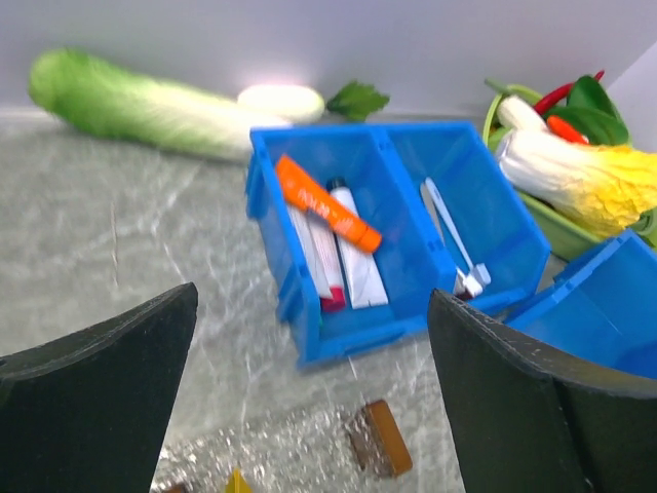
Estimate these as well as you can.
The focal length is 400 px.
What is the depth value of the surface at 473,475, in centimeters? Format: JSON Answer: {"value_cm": 10.1}
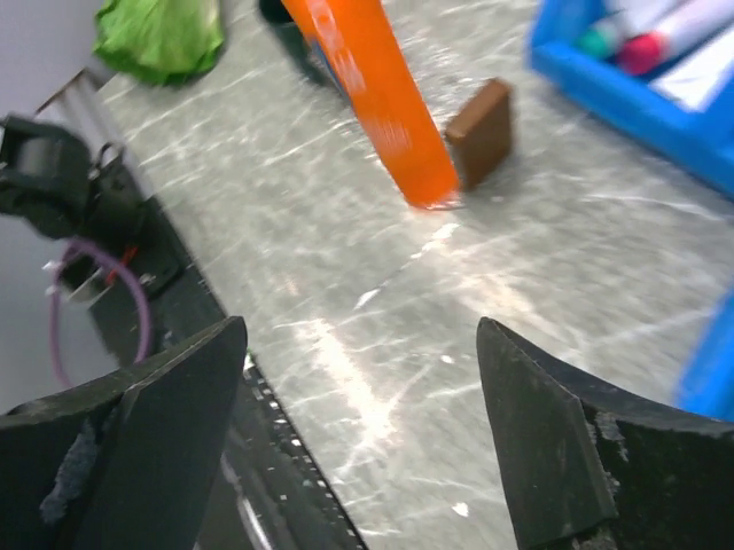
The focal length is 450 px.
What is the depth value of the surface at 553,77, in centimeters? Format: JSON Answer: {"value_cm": 37.0}
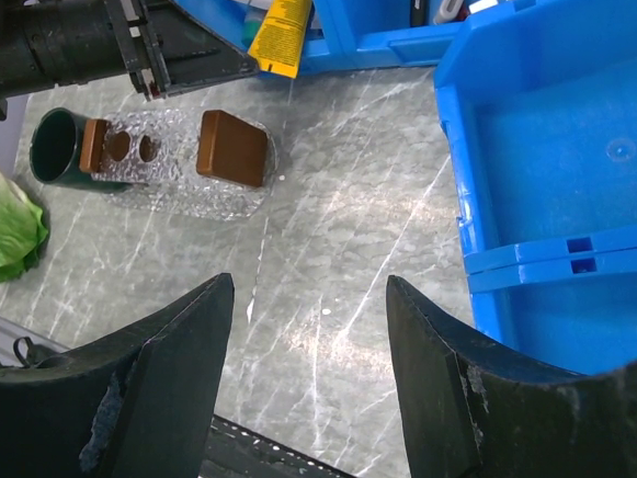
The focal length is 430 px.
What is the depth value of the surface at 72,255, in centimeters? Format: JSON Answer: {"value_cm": 59.3}
